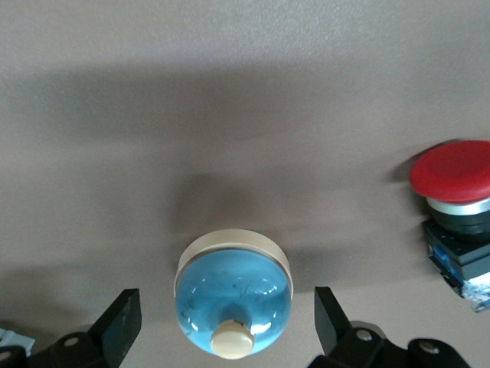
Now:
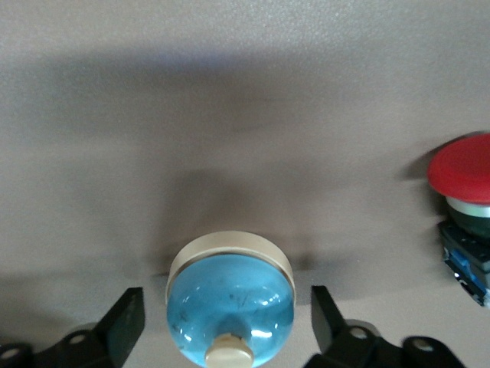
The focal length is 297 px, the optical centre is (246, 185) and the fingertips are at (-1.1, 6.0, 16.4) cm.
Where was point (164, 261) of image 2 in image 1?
[174, 256]
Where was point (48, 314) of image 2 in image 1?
[65, 306]
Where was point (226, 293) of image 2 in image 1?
[229, 283]
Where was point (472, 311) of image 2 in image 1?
[456, 304]
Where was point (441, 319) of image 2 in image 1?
[428, 312]
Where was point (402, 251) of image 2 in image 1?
[390, 247]
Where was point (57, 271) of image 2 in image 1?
[74, 266]
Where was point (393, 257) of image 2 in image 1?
[381, 254]
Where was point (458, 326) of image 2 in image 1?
[444, 318]
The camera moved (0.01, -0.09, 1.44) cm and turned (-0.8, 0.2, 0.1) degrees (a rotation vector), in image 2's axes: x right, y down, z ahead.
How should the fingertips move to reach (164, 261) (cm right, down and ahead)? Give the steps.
In image 1: (174, 256)
Lens distortion: small
With the camera's turn undone = (174, 256) rotated by (0.8, -0.2, -0.1) degrees = (173, 252)
Parallax in x = 173 − 164 = 9 px, too small to triangulate
Estimated depth ≈ 14.5 cm
Right of the camera = (x − centre x) × depth / focal length = (164 − 246) × 14.5 / 297 = -4.0 cm
Down from the camera = (y − centre y) × depth / focal length = (261 − 185) × 14.5 / 297 = 3.7 cm
From the fingertips = (right, down, depth) − fingertips = (-4.0, 3.7, 14.5) − (-1.1, 6.0, 16.4) = (-2.9, -2.3, -1.9) cm
Between the fingers? no
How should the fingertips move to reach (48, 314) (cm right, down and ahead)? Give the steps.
In image 1: (65, 306)
Lens distortion: small
With the camera's turn undone = (65, 306) rotated by (0.8, -0.2, -0.1) degrees = (65, 302)
Parallax in x = 65 − 48 = 17 px
Pixels from centre = 65 − 246 = -181 px
Depth = (focal length × move right − pixels from centre × move ahead) / parallax = (297 × 0.01 − (-181) × 1.44) / 17 = (2.97 − (-260.64)) / 17 = 263.61 / 17 = 15.5 cm
Right of the camera ≈ -10.5 cm
Down from the camera ≈ 6.8 cm
From the fingertips = (right, down, depth) − fingertips = (-10.5, 6.8, 15.5) − (-1.1, 6.0, 16.4) = (-9.4, 0.8, -0.9) cm
Between the fingers? no
